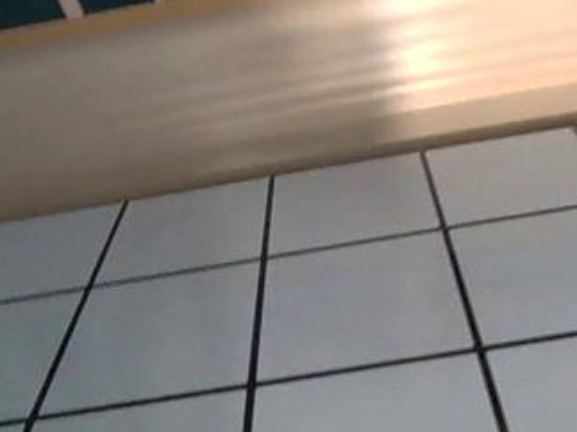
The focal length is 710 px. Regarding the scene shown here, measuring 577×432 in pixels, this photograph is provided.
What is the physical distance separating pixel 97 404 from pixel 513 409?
0.181 metres

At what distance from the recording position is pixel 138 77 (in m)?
0.490

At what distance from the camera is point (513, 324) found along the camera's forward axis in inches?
11.85

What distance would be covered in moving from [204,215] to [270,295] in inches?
4.21

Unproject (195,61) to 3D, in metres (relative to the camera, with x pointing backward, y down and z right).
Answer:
(-0.483, -0.100, -0.059)

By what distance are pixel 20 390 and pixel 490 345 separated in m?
0.218

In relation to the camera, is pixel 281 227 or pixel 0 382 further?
pixel 281 227

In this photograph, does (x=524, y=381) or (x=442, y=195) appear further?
(x=442, y=195)

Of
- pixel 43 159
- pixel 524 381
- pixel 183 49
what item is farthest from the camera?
pixel 43 159

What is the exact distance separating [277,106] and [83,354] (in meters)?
0.223

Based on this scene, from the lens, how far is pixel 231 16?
0.469 meters

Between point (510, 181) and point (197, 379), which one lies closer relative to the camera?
point (197, 379)

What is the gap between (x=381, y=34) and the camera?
469 millimetres

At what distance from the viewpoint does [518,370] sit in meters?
0.277

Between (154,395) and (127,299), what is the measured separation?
8.4cm

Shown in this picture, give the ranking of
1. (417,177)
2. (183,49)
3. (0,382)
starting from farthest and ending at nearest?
(183,49) → (417,177) → (0,382)

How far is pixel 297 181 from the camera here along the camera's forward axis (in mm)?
461

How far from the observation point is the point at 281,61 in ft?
1.578

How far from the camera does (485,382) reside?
27.4 centimetres

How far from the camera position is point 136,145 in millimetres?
512

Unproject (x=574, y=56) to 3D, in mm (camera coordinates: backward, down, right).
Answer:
(-471, -108, 193)

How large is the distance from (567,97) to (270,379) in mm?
311

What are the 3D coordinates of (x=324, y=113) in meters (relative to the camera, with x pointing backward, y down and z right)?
(-0.496, -0.070, 0.026)
